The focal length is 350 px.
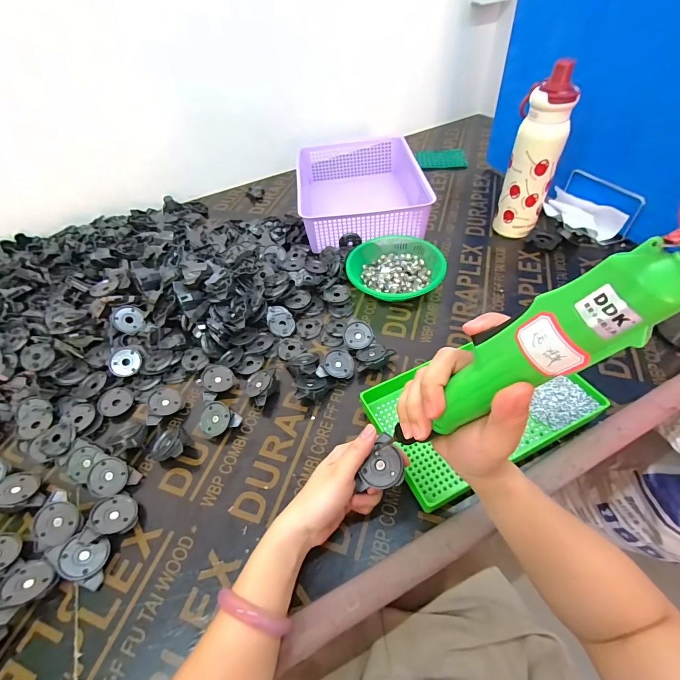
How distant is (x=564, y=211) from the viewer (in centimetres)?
69.7

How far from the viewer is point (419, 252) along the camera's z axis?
63.5cm

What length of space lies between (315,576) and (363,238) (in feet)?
1.777

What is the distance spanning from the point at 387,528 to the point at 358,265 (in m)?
0.406

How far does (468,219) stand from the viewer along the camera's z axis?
0.729 m

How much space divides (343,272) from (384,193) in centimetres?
33.5

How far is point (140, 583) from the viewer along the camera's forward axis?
1.158 feet

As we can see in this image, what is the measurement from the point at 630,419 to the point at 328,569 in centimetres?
38.0

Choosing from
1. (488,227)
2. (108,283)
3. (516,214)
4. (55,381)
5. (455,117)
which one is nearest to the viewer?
(55,381)

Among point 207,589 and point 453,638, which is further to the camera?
point 453,638

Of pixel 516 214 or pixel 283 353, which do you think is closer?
pixel 283 353

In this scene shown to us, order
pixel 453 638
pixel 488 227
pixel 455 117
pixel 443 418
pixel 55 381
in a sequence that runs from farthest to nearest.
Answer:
pixel 455 117, pixel 488 227, pixel 55 381, pixel 453 638, pixel 443 418

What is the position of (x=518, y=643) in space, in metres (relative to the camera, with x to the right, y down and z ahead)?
(0.223, 0.380, 0.438)

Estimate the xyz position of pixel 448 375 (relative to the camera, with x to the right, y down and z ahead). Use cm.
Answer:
(7.5, 2.5, 24.2)

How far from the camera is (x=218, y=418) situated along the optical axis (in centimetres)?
45.2

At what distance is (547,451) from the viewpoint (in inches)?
15.90

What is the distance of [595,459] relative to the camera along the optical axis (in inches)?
15.30

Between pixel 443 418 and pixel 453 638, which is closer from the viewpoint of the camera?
pixel 443 418

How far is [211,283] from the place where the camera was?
571 millimetres

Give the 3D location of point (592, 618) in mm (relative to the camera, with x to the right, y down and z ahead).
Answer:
(210, 232, 292)

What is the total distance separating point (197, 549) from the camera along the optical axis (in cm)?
36.7

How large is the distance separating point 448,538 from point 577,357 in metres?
0.251

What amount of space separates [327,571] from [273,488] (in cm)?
10.4
